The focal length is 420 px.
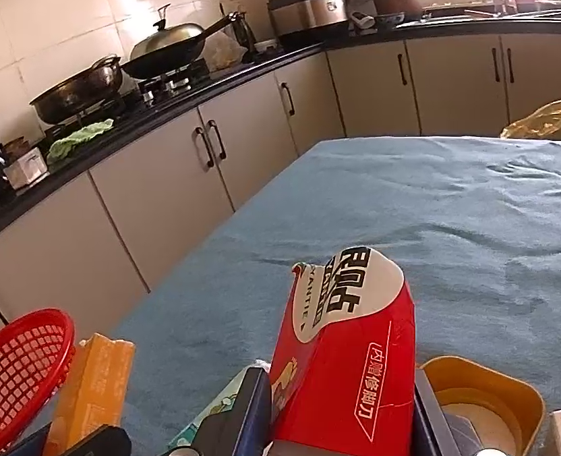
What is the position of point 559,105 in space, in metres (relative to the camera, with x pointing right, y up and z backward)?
(0.628, 0.304, -0.765)

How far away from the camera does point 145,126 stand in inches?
40.20

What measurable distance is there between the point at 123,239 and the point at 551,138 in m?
1.069

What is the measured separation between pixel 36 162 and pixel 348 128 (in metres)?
1.302

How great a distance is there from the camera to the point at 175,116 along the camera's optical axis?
1092mm

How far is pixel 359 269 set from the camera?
119 millimetres

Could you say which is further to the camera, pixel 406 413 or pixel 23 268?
pixel 23 268

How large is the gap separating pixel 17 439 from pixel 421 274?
330 millimetres

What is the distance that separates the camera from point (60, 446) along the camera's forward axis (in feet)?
0.472

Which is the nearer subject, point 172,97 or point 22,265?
point 22,265

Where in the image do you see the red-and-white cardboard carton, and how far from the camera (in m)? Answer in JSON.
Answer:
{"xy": [346, 400], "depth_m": 0.089}

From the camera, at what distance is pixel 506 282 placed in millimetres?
243

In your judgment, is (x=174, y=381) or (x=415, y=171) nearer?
(x=174, y=381)

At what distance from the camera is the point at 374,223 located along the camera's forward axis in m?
0.353

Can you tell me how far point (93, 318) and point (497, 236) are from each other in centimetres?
92.7

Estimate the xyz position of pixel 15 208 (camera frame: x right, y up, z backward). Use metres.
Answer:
(-0.571, 0.057, -0.755)

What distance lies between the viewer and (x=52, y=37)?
4.034 ft

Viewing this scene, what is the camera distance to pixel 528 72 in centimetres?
119.4
